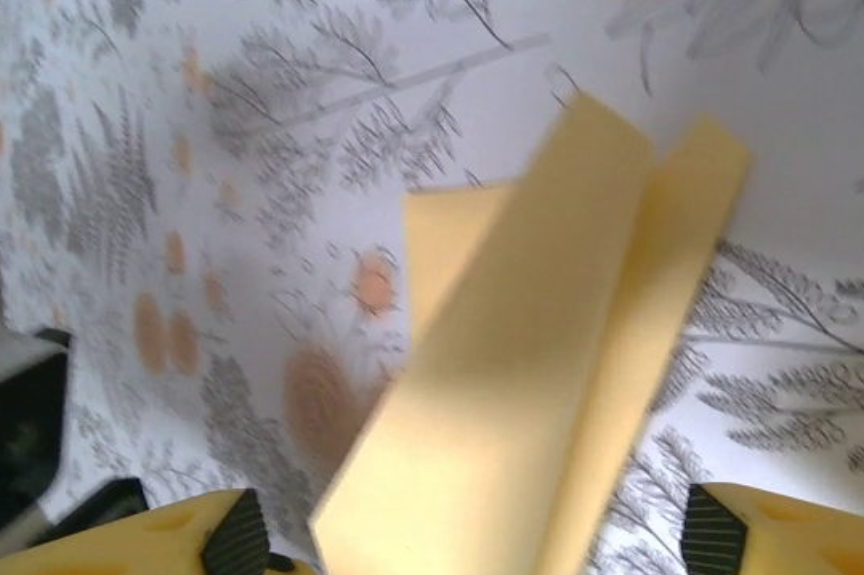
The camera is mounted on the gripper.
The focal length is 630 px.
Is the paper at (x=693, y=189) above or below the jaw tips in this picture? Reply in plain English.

The paper at (x=693, y=189) appears above the jaw tips in the picture.

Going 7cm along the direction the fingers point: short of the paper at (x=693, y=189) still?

No

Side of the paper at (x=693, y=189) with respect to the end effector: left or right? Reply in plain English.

Right, as far as I can tell.

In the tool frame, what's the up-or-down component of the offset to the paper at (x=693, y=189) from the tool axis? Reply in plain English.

Move 4.0cm up.

